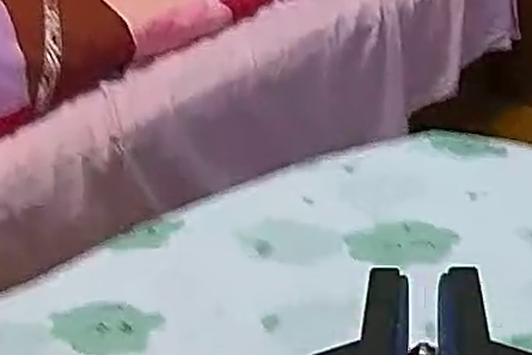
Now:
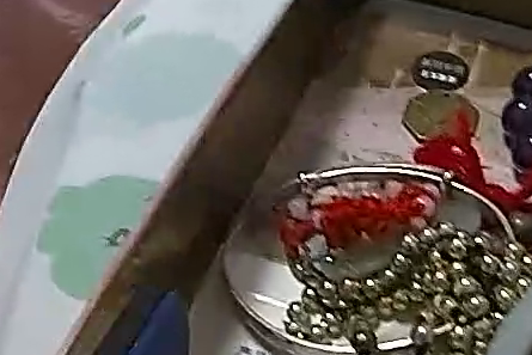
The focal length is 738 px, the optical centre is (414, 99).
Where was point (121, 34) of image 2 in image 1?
out of view
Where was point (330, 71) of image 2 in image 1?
out of view
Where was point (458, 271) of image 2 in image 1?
out of view
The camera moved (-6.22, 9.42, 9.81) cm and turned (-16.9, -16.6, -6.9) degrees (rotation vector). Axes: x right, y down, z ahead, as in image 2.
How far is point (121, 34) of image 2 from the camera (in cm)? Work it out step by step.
Same point in image 1: out of view, so can't triangulate
Estimated depth: about 26.7 cm
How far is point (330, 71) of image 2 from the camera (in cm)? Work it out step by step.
Same point in image 1: out of view, so can't triangulate
Estimated depth: about 24.3 cm
